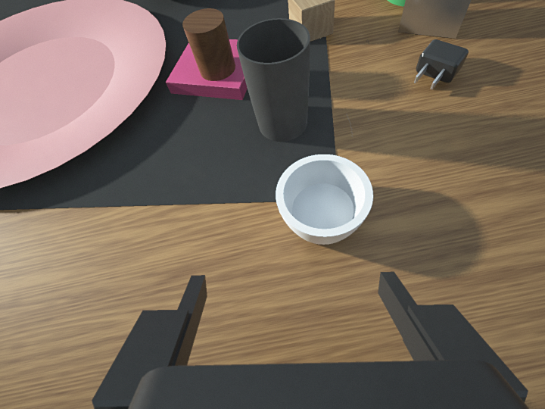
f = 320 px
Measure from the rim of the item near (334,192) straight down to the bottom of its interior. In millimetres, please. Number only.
20
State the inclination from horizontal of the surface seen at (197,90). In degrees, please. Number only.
90
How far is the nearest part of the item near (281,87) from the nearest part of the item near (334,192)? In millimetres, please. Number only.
35
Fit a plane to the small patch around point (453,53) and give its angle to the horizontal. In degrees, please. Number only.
0
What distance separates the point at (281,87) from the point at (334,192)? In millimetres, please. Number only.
72
